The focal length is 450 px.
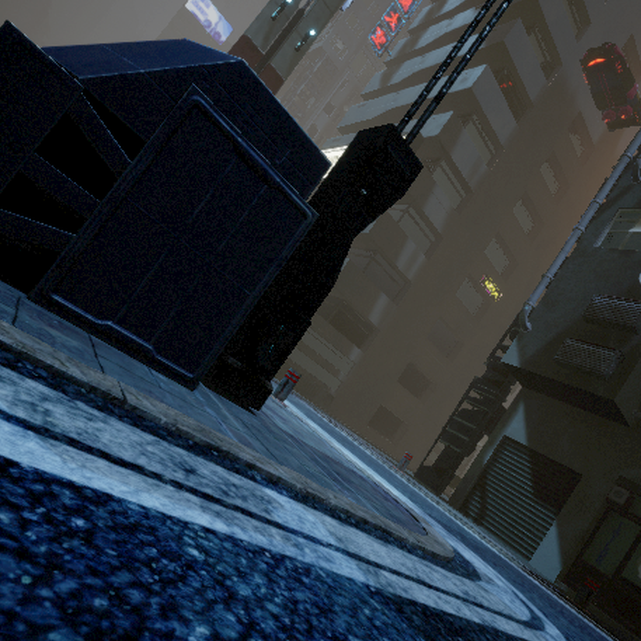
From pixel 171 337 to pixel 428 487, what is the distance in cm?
1167

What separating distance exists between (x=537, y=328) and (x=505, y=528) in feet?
17.2

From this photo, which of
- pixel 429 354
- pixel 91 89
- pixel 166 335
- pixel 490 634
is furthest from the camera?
pixel 429 354

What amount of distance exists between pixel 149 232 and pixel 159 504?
2109 mm

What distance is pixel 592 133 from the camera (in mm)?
28512

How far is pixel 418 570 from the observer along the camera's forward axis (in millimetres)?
2528

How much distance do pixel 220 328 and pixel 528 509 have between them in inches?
421

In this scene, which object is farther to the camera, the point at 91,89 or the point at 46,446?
the point at 91,89

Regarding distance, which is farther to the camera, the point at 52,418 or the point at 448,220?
the point at 448,220

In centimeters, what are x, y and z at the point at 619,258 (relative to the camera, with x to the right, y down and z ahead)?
(762, -153, 1145)

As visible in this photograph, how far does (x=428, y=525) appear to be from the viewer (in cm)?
469

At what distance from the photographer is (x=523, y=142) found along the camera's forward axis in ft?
84.1

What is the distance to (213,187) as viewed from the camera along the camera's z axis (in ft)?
10.2

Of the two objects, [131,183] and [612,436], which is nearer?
[131,183]

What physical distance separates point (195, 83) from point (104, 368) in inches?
72.6

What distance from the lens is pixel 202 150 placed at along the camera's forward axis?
302cm

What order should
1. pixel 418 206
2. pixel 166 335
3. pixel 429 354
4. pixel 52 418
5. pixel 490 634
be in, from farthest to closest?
pixel 429 354
pixel 418 206
pixel 166 335
pixel 490 634
pixel 52 418

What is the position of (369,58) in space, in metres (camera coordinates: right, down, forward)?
(5.26, -27.50, 50.03)

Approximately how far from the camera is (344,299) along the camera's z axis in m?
22.3

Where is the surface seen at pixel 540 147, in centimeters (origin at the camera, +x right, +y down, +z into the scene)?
(1265, -976, 2642)

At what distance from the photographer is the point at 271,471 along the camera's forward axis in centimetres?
240

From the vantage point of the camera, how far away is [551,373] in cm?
1084

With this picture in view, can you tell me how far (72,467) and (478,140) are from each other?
88.6ft
